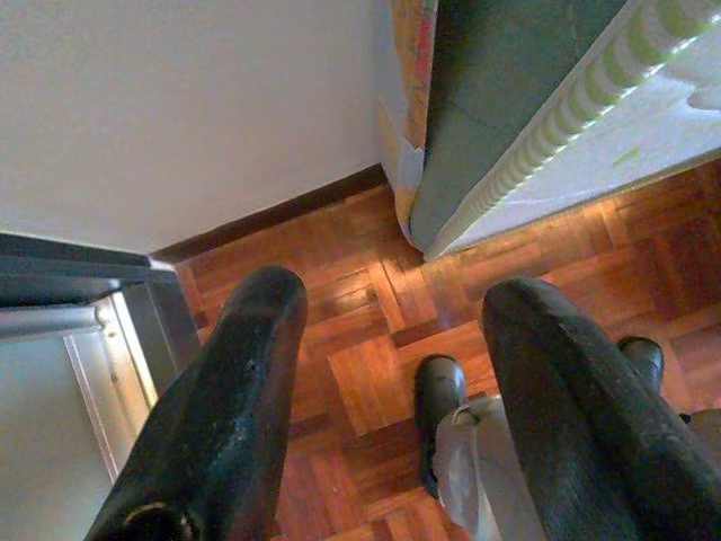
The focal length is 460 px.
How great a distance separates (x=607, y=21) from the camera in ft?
0.427

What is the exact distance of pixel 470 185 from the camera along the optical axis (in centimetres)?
31.3

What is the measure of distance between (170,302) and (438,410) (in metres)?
0.418

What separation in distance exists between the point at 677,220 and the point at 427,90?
1.982 ft

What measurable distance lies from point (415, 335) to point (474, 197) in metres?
0.398

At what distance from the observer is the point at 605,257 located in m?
0.669

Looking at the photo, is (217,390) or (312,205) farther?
(312,205)

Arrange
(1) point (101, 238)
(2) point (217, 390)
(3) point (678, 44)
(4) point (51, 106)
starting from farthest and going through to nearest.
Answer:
(1) point (101, 238) → (4) point (51, 106) → (3) point (678, 44) → (2) point (217, 390)

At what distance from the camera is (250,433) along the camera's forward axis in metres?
0.060

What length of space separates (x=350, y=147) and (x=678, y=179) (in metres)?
0.496

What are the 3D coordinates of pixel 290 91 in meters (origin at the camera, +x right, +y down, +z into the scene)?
(-0.056, -0.145, 0.359)

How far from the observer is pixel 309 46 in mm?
309

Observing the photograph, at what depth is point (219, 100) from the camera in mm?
340

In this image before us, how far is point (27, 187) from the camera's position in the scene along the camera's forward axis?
0.364 meters

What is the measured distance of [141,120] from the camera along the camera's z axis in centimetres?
32.9

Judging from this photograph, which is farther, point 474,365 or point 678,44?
point 474,365

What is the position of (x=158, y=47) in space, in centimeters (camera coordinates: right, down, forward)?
(-11.8, -13.3, 26.5)

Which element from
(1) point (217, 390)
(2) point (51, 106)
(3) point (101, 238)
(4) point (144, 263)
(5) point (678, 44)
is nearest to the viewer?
(1) point (217, 390)

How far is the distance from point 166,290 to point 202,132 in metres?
0.369

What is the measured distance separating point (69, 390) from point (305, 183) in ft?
1.215

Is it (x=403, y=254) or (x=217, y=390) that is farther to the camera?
(x=403, y=254)

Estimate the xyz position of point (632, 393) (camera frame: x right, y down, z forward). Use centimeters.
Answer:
(3.7, 1.6, 6.2)

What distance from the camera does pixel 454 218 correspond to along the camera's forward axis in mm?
399
